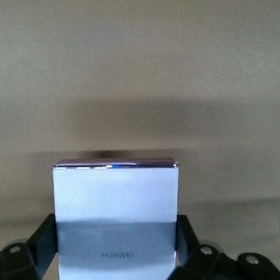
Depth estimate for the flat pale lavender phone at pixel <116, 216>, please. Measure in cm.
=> 13
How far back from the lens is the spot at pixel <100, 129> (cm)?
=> 18
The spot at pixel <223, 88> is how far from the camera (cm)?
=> 19
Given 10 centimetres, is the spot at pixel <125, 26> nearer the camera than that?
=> no
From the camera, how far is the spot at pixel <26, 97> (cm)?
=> 16
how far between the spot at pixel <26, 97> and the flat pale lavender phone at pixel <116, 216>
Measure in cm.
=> 11
